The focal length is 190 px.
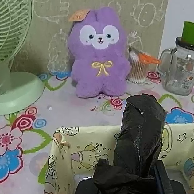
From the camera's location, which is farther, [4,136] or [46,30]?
[46,30]

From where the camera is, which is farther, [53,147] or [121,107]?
[121,107]

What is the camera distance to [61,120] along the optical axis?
374 mm

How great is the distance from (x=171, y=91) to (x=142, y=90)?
0.254ft

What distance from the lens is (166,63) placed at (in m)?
0.457

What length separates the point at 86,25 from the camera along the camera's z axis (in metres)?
0.419

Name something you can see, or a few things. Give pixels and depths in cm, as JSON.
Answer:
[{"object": "black plastic bag roll", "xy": [137, 156], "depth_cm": 8.9}, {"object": "cotton-swab pot", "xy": [138, 67], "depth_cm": 47.3}, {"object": "pale yellow cartoon-print fabric basket", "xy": [191, 147], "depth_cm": 23.4}, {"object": "purple plush bunny", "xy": [100, 55], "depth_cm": 40.7}]

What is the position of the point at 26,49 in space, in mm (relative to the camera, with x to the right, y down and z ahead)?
(-205, -136, 505)

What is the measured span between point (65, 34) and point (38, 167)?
352mm

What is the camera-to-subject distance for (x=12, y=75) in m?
0.487

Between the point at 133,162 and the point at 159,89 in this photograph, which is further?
the point at 159,89

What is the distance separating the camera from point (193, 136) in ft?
0.745

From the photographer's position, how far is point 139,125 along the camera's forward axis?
10.1 centimetres

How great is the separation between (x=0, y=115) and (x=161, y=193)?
0.399 meters

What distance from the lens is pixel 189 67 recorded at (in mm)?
411

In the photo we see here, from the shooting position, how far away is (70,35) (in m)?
0.434

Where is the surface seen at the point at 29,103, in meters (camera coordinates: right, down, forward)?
(-0.156, 0.012, 0.416)

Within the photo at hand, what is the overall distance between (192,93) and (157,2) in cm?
27.2
